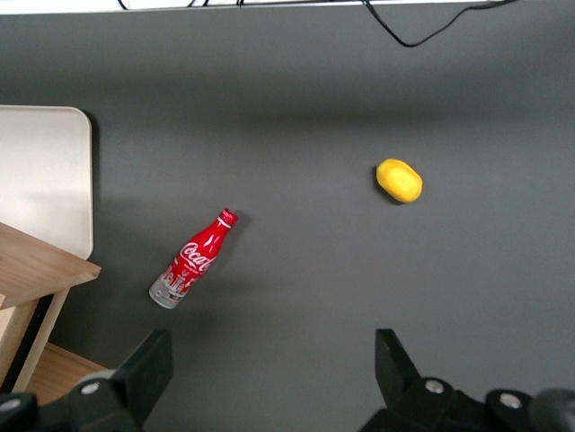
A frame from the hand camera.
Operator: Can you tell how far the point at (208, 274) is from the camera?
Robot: About 60.6 cm.
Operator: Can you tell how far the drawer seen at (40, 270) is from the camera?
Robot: About 36.8 cm.
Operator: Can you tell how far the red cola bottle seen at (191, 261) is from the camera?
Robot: About 55.7 cm.
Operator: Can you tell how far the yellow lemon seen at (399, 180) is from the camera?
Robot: About 55.1 cm.
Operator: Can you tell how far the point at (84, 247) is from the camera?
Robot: About 60.5 cm.
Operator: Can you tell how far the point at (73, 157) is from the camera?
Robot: About 59.4 cm.
